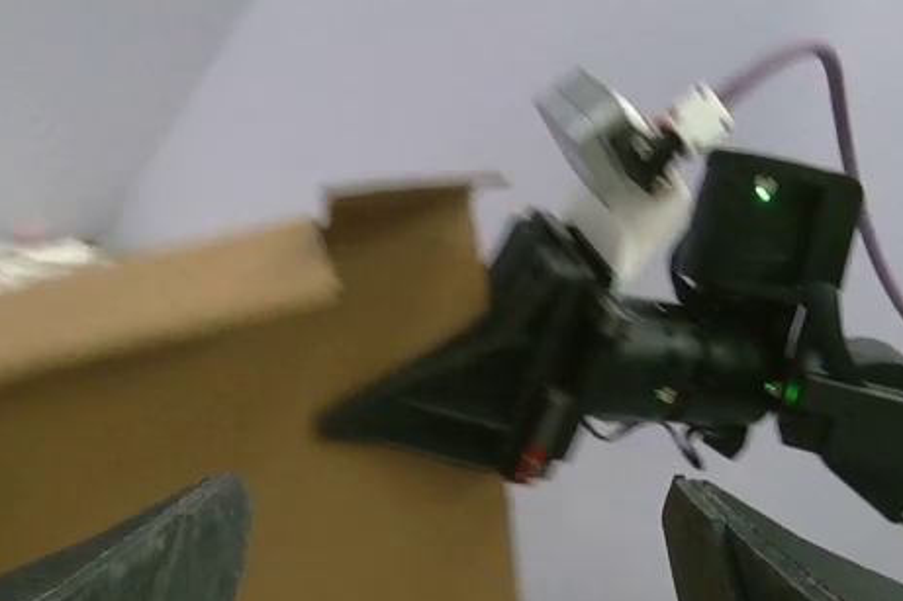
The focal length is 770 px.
the cardboard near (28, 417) fingertip range: 20cm
